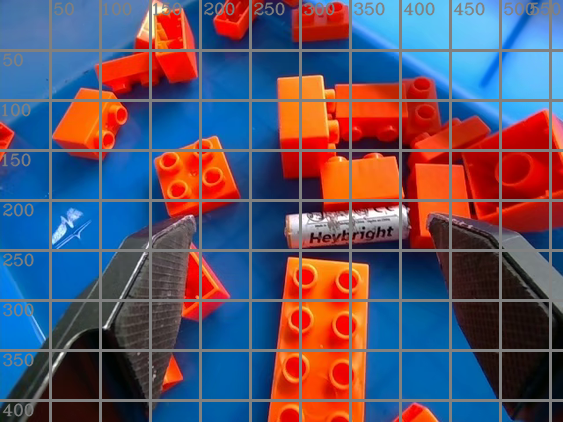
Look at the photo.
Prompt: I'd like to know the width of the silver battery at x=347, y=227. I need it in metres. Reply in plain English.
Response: The estimated width of the silver battery at x=347, y=227 is 0.013 m.

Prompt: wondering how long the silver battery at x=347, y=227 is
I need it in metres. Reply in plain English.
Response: In real life, the silver battery at x=347, y=227 is about 0.049 m long.

